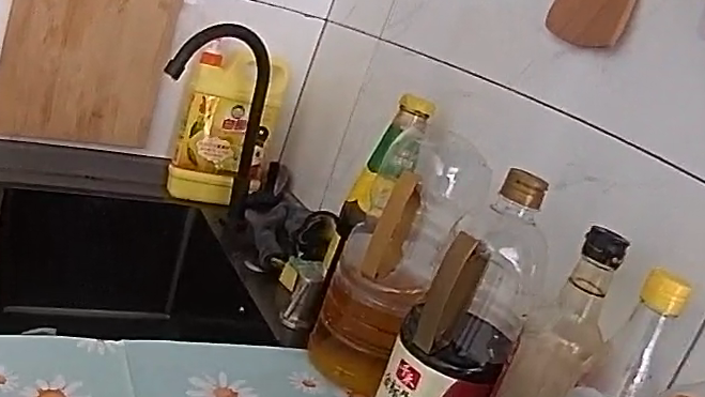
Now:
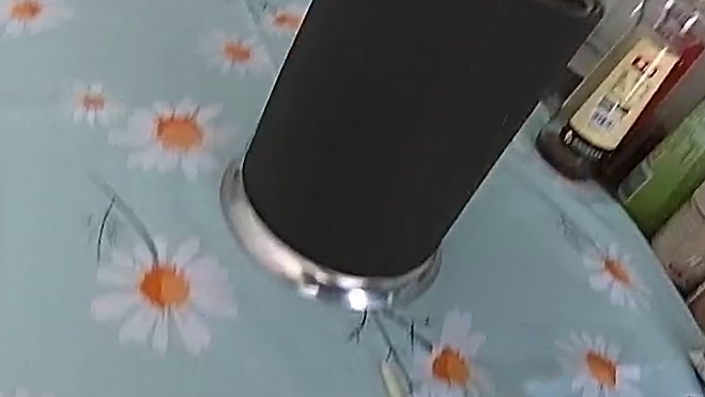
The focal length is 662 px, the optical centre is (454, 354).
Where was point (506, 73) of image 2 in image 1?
out of view
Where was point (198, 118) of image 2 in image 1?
out of view
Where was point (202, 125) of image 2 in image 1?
out of view
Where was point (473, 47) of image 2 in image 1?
out of view
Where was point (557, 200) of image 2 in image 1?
out of view
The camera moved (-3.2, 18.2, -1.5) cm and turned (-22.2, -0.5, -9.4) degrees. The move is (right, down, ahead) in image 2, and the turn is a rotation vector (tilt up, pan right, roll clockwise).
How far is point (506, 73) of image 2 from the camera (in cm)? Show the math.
Match in image 1: out of view, so can't triangulate
Depth by eye ≈ 22.6 cm
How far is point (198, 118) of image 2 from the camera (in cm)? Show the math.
Match in image 1: out of view, so can't triangulate
Depth by eye ≈ 32.9 cm
